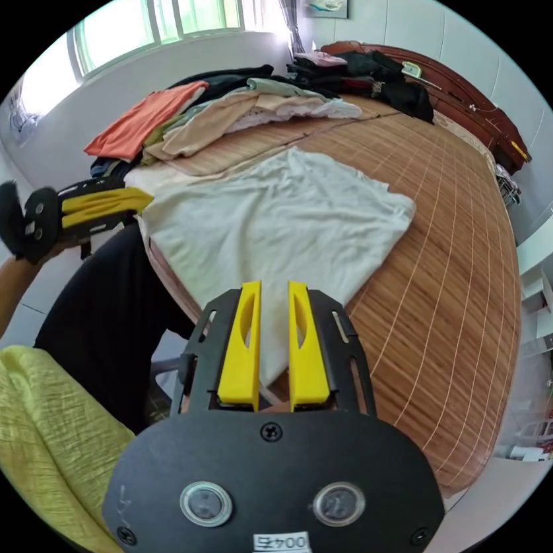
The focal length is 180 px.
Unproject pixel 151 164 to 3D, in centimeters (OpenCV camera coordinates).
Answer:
(-40.3, -37.4, 46.4)

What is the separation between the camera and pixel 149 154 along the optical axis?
0.442m

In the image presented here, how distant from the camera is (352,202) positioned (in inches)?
13.19

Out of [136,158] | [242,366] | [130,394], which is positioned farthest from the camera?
[136,158]

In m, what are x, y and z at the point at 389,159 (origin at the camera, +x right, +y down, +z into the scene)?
(0.351, -0.376, 0.456)

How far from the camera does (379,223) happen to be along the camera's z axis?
12.09 inches

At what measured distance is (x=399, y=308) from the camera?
9.53 inches

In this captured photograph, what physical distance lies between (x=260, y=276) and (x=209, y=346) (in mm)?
166

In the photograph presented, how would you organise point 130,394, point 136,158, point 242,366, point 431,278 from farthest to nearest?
point 136,158
point 431,278
point 130,394
point 242,366

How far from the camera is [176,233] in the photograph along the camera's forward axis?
0.266m

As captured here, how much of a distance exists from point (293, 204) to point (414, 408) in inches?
14.35

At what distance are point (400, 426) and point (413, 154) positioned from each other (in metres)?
0.817

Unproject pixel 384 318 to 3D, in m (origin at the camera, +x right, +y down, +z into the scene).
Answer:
(0.151, 0.056, 0.228)

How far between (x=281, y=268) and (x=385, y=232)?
0.677ft

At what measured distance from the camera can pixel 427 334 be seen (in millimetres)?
220

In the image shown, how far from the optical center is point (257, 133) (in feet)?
1.732

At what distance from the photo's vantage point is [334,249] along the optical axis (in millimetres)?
275

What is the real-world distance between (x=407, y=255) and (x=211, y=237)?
1.120 feet

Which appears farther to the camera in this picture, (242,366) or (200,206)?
(200,206)

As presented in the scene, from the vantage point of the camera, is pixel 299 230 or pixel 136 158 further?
pixel 136 158

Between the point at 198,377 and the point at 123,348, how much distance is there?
0.291 m

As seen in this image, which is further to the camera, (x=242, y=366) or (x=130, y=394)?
(x=130, y=394)

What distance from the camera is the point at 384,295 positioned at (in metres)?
0.251
